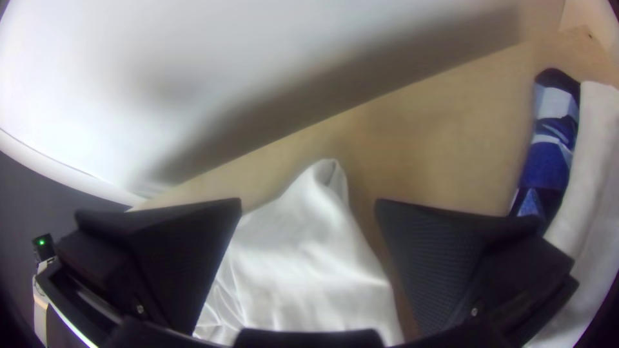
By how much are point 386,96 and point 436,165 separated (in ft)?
0.252

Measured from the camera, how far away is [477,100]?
143mm

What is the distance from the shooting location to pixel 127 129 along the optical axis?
1.382ft

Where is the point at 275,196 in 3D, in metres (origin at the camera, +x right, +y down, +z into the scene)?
(-0.034, 0.047, 0.212)

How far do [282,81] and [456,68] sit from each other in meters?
0.293

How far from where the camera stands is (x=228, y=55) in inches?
12.16

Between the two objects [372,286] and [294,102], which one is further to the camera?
[294,102]

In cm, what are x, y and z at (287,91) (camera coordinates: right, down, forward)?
(-4.2, -10.6, 40.9)

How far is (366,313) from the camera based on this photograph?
118 millimetres

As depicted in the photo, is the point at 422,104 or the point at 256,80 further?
the point at 256,80

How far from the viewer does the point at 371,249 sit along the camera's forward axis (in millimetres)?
148

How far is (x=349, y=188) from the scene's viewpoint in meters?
0.178

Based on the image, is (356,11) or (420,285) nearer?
(420,285)

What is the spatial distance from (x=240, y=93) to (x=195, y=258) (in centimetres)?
37.0

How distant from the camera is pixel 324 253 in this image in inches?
5.41

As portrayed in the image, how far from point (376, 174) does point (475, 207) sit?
8.4 cm

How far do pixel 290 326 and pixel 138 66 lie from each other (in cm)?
42.1

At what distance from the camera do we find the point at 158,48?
260 mm

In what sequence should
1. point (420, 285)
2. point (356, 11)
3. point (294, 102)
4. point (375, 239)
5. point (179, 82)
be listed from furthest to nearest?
point (294, 102), point (179, 82), point (356, 11), point (375, 239), point (420, 285)

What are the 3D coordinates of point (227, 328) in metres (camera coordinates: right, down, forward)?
(-0.096, 0.211, 0.179)

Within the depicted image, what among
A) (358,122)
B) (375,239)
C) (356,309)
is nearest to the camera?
(356,309)

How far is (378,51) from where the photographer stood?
0.339m

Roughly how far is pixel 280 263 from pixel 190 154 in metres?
0.549
